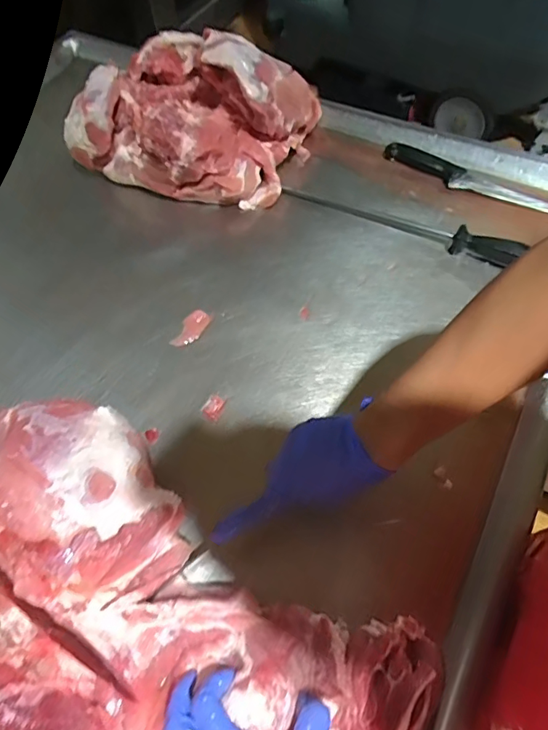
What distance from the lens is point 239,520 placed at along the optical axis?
461 mm

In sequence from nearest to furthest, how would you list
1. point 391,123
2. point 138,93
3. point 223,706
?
point 223,706, point 138,93, point 391,123

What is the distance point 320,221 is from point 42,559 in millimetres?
594

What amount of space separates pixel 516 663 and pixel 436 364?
26.7 centimetres

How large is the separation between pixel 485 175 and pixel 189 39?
55.5cm

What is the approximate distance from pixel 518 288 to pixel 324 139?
2.099 feet

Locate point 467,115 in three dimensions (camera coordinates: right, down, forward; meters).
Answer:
(0.744, -0.963, 1.863)

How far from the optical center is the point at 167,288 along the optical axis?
0.752 metres

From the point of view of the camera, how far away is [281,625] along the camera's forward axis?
44.0 centimetres

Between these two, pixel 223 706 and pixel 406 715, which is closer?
pixel 223 706

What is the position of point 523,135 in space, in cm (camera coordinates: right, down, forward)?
(97.0, -89.3, 188.2)

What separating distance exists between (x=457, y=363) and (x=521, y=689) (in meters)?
0.255

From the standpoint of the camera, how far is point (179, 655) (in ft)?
1.500

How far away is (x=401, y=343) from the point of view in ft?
2.129

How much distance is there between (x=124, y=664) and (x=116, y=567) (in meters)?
0.086

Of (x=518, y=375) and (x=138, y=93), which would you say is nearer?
(x=518, y=375)

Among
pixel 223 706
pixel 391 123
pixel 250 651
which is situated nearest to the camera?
pixel 223 706

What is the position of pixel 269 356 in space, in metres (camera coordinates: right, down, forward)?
(-0.005, -0.012, 0.654)

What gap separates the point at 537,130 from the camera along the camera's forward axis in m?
1.843

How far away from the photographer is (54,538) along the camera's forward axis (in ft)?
1.339

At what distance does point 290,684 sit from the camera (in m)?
0.396

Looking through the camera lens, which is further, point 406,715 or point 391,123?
point 391,123

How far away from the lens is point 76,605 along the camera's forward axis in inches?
17.02
